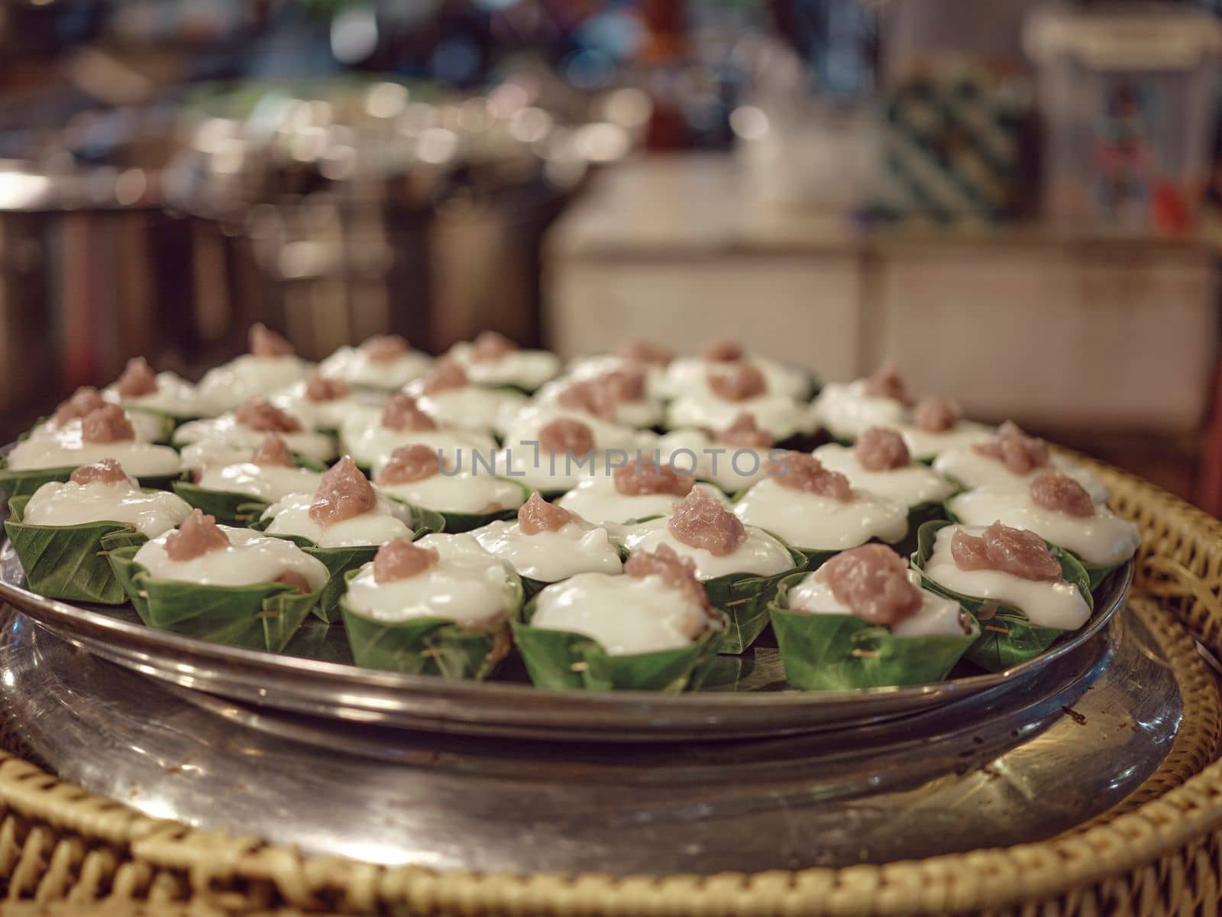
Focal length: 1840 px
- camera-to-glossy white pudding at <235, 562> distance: 50.8 cm
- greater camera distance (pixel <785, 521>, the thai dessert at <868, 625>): pixel <785, 521>
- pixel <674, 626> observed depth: 48.2 cm
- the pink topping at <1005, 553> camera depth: 51.7 cm
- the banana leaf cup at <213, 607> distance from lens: 50.0 cm
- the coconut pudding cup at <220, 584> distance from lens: 50.3 cm
